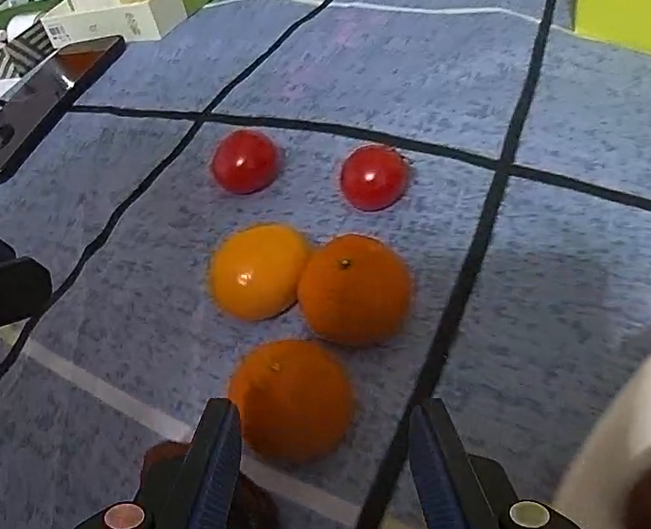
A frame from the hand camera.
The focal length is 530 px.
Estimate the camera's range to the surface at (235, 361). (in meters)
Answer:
0.180 meters, roughly.
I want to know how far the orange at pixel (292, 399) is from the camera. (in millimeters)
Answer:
Close to 139 millimeters.
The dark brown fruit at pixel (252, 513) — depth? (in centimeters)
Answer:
About 13.2 centimeters from the camera.
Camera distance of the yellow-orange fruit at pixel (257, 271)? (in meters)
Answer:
The camera is 0.176 meters from the yellow-orange fruit at pixel (257, 271).
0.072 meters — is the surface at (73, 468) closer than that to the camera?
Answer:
no
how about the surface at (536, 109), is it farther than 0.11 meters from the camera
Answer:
yes
